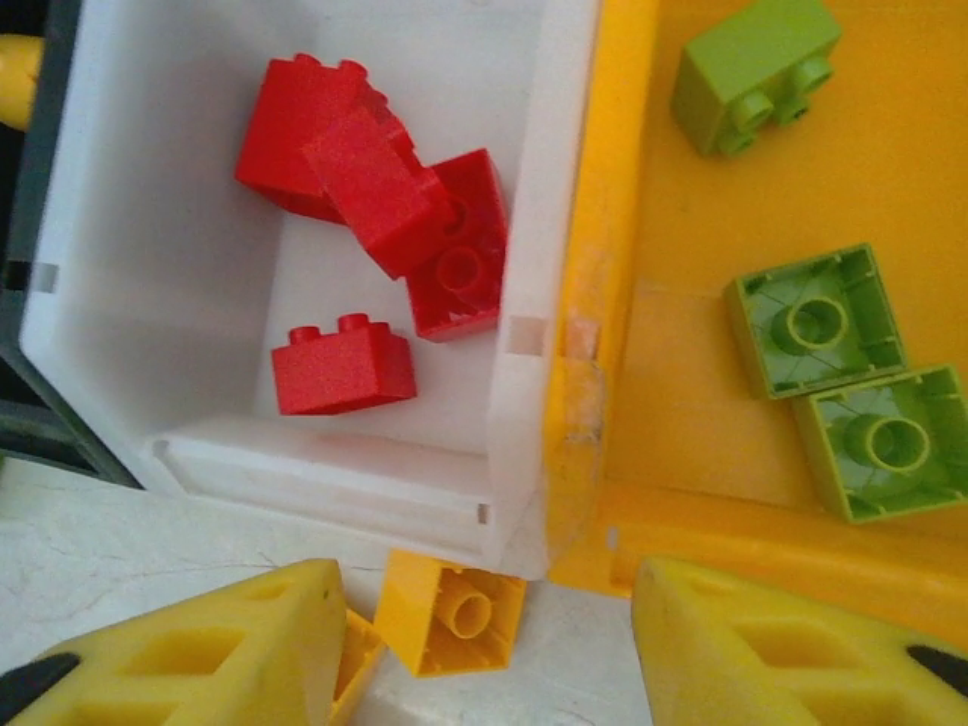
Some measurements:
If one arm comes in from the left edge of the photo and another from the right, which arm is nearer to the white bin @ (186, 279), left or right? left
A hand reaching in from which edge of the photo is less likely to knock the white bin @ (186, 279), right or left? right
